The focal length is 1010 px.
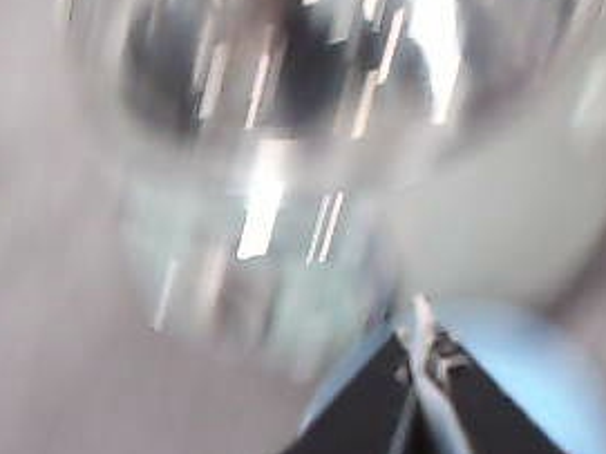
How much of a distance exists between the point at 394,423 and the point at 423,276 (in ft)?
0.961

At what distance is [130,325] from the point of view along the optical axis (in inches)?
20.51

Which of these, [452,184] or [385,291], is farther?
[385,291]

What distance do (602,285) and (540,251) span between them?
0.072 metres

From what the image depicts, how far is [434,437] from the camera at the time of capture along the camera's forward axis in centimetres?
10.9

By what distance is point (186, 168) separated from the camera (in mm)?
389

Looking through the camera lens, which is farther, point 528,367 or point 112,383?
point 112,383

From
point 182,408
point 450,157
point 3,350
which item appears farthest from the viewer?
point 3,350

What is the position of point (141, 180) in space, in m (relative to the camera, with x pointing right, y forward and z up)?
(-0.062, 0.402, 0.019)

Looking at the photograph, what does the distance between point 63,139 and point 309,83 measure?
175 mm

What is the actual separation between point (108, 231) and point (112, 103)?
0.151m

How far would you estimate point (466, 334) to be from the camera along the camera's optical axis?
1.357ft

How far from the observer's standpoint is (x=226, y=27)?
503 millimetres

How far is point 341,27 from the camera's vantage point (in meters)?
0.529

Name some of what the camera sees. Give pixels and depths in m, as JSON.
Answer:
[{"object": "steamer", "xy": [361, 54], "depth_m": 0.539}, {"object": "bowl", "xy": [551, 376], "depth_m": 0.391}]

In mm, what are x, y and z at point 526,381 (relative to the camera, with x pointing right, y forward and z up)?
(88, 393, -61)

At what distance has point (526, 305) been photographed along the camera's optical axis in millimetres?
428

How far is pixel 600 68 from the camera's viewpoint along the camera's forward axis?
0.387 meters
